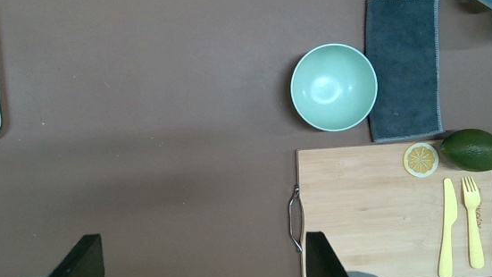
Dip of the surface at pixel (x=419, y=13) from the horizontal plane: 1°
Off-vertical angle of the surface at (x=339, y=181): 90°
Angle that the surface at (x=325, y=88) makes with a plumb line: 86°
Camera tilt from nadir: 8°
